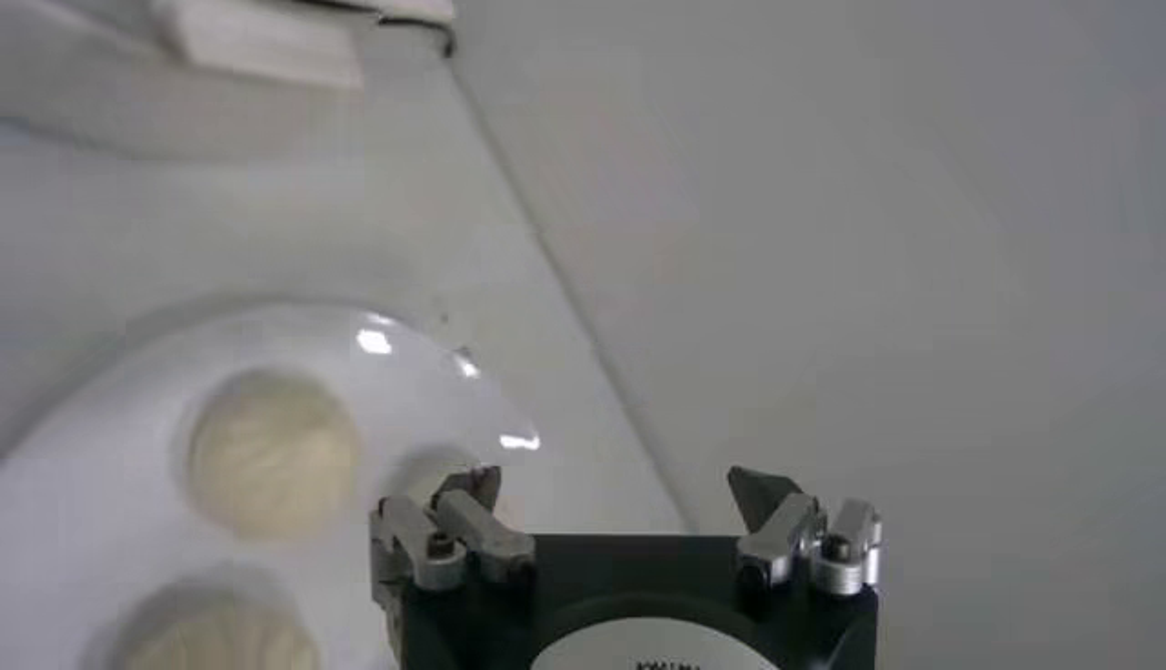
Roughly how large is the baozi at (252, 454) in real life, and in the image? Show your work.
Physical size ≈ 8.5 cm
Endpoints: (190, 445), (356, 469)
Size in the image = √((356 - 190)² + (469 - 445)²) = 168 px
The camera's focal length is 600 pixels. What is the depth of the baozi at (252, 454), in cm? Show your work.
Distance from the camera = focal length × physical size / size in the image = 600 × 8.5 / 168 = 30.4 cm
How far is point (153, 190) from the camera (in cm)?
33.5
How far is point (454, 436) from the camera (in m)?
0.402
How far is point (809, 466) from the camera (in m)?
0.510
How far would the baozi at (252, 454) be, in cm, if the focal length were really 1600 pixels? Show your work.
Distance from the camera = focal length × physical size / size in the image = 1600 × 8.5 / 168 = 81.0 cm
